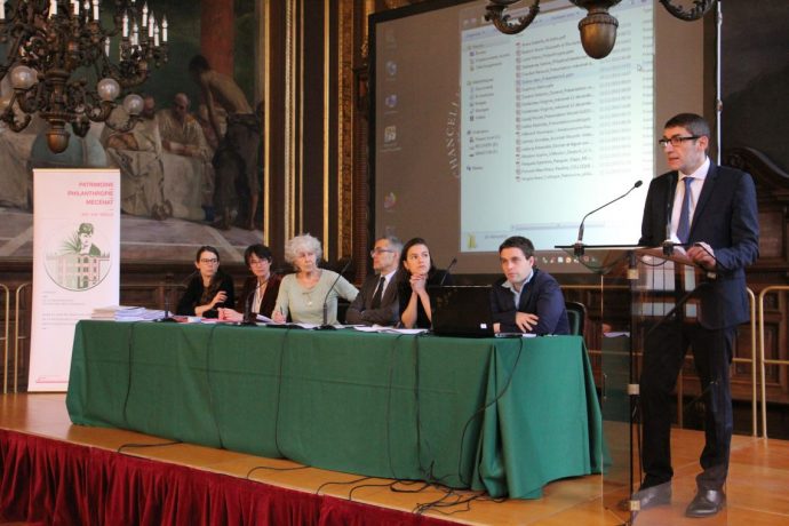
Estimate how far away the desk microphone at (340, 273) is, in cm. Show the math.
Opposite edges: (327, 264), (328, 325)
Actual size across the view: about 32.7 cm
Size in the image = sqrt((328 - 327)^2 + (325 - 264)^2) = 61 px
Focal length: about 850 px
Distance = focal length * actual size / size in the image = 850 * 32.7 / 61 = 455.7 cm
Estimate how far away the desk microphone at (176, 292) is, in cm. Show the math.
Opposite edges: (193, 271), (172, 315)
Actual size across the view: about 25.1 cm
Size in the image = sqrt((193 - 172)^2 + (315 - 271)^2) = 49 px
Distance = focal length * actual size / size in the image = 850 * 25.1 / 49 = 435.4 cm
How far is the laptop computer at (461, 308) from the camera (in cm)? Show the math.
Opposite edges: (431, 311), (493, 311)
Actual size across the view: about 22.1 cm
Size in the image = 493 - 431 = 62 px
Distance = focal length * actual size / size in the image = 850 * 22.1 / 62 = 303.0 cm
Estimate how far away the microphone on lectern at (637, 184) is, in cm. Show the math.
Opposite edges: (638, 179), (574, 256)
Actual size across the view: about 30.6 cm
Size in the image = sqrt((638 - 574)^2 + (256 - 179)^2) = 100 px
Distance = focal length * actual size / size in the image = 850 * 30.6 / 100 = 260.1 cm
